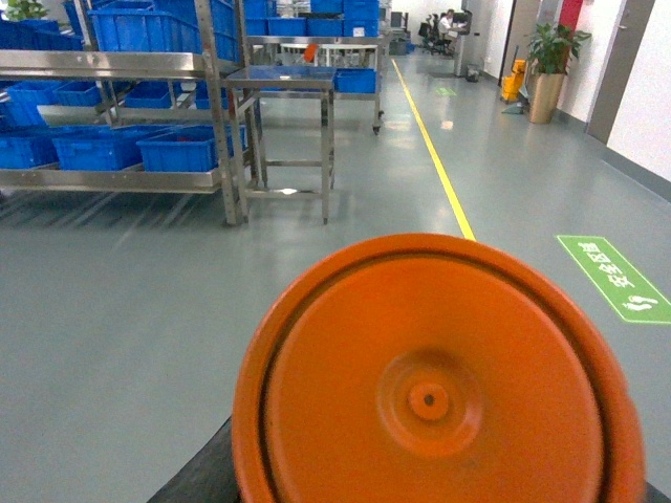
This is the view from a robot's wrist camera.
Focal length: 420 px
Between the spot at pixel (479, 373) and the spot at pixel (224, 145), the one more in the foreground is the spot at pixel (479, 373).
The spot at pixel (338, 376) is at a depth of 0.081 metres.
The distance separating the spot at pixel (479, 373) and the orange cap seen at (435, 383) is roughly 0.008 metres.
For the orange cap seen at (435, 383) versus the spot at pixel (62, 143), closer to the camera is the orange cap seen at (435, 383).
